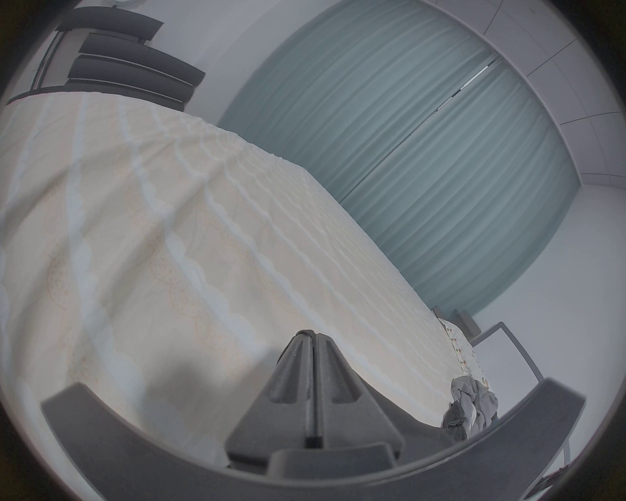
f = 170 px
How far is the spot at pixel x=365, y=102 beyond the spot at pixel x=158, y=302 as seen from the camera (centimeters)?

99.3

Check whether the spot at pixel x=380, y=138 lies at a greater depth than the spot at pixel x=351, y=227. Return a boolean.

true

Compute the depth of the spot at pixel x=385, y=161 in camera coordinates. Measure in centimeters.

117.1

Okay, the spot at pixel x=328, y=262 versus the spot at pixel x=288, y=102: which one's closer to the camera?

spot at pixel x=328, y=262

